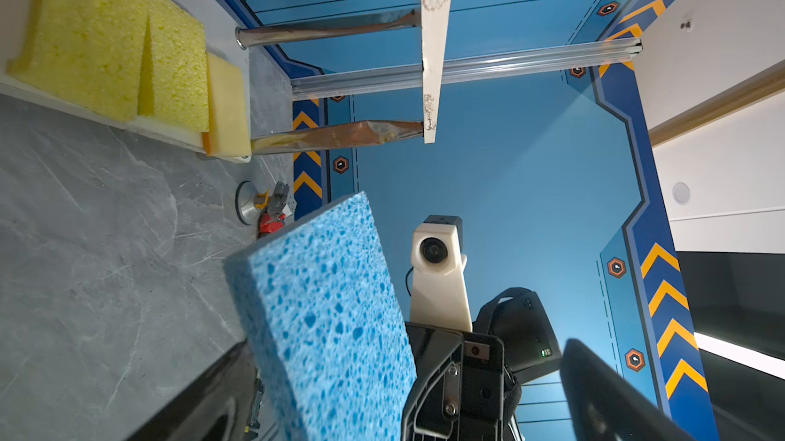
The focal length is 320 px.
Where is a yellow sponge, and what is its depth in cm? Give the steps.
Position in the image: (174, 63)
Edge pixels: (173, 125), (182, 9)
Size in the image = √((182 - 173)² + (125 - 9)²) = 116 px
Physical size ≈ 12.3 cm
Distance from the camera = focal length · physical size / size in the image = 320 · 12.3 / 116 = 33.9 cm
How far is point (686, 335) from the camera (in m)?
0.740
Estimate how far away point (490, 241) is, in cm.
81.1
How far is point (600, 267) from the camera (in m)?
0.780
